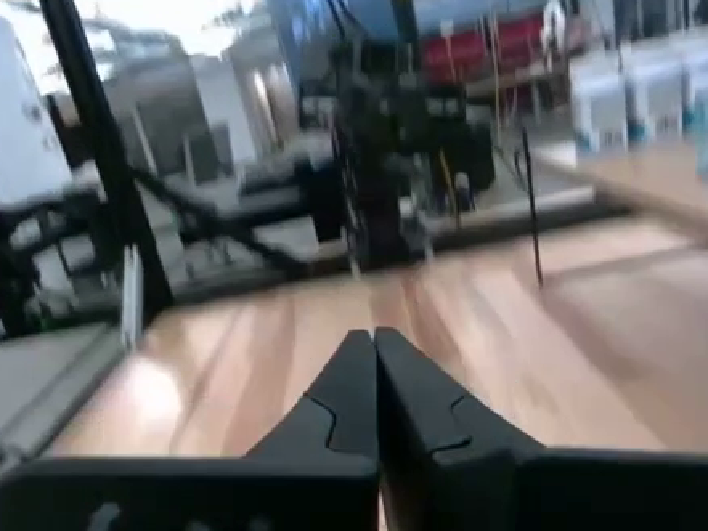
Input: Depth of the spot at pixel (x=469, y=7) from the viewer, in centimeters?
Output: 271.6cm or so.
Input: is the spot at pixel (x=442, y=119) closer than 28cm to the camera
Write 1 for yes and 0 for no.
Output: 0
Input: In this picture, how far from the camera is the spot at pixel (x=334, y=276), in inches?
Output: 30.5in or so.
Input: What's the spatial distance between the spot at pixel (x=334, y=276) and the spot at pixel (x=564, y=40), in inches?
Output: About 102.6in, straight-line.
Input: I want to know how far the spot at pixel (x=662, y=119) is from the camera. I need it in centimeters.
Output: About 46.6cm.
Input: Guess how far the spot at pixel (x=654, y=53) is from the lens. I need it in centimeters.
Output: Looks like 46.9cm.
